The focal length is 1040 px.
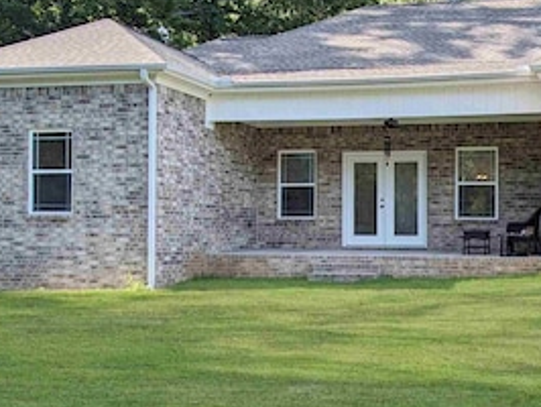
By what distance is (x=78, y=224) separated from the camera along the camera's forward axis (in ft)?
51.0

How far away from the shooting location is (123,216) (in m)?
15.3

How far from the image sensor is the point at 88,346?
9.81m

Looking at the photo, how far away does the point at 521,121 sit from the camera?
17472 mm

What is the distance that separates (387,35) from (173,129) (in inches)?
242

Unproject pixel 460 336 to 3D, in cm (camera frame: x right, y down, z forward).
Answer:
(180, 125, 982)

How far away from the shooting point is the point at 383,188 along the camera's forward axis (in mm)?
18493

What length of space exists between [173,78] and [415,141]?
490 centimetres

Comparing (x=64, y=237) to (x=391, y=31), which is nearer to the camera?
(x=64, y=237)

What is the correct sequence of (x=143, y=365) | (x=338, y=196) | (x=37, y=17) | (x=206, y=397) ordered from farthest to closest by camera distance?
(x=37, y=17) > (x=338, y=196) > (x=143, y=365) > (x=206, y=397)

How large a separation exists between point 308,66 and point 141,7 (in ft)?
32.5

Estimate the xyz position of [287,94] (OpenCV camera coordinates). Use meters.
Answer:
(0.28, -1.75, 16.76)

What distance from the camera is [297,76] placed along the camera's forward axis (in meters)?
17.0

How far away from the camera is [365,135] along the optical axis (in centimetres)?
1852

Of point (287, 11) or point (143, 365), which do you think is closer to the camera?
point (143, 365)

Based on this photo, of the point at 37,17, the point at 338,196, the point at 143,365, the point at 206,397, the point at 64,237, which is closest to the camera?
the point at 206,397

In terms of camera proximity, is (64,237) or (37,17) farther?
(37,17)

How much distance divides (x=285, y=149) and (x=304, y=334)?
29.7 feet

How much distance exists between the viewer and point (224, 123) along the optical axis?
17.8 metres

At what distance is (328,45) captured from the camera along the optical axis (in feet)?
64.3

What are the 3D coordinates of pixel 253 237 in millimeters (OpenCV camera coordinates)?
(-297, 592, 18872)

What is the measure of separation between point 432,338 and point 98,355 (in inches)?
119

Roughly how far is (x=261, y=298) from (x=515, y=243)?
5.47 metres
